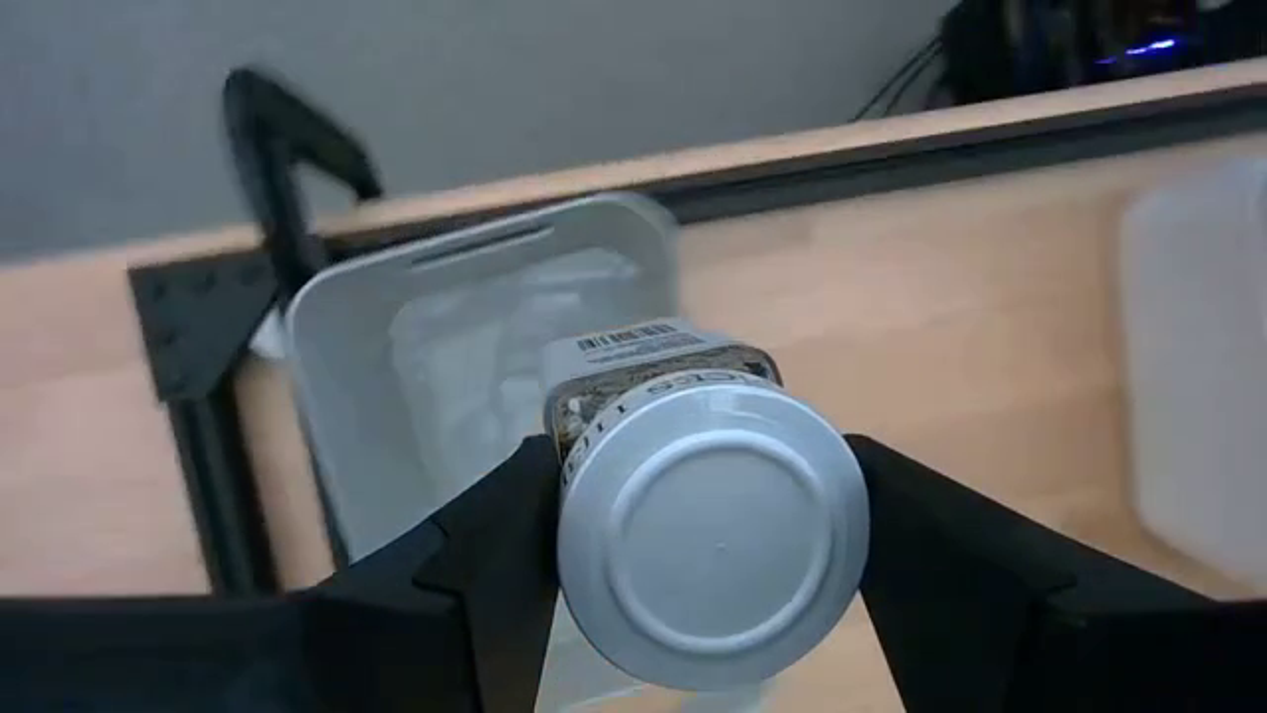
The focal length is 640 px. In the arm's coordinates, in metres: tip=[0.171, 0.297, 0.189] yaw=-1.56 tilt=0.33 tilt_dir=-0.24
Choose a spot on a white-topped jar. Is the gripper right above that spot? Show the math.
White-topped jar: pixel (707, 525)
Where the gripper would land: (697, 475)
Gap right in the picture: about -0.003 m
Gap up in the picture: about -0.001 m
Picture right, in the arm's axes = (cos(yaw), sin(yaw)) = (cos(-1.56), sin(-1.56)) = (0.011, -1.000)
Picture up, in the arm's axes = (-sin(yaw), cos(yaw)) = (1.000, 0.011)
Move = gap right * picture right + gap up * picture up = -0.003 * (0.011, -1.000) + (-0.001) * (1.000, 0.011) = (-0.001, 0.003) m
Goal = tip + move = (0.171, 0.297) + (-0.001, 0.003) = (0.170, 0.300) m
Length of the move = sqrt((-0.001)^2 + 0.003^2) = 0.003 m
Lined up (within 0.02 m)? 0.003 < 0.02, so yes
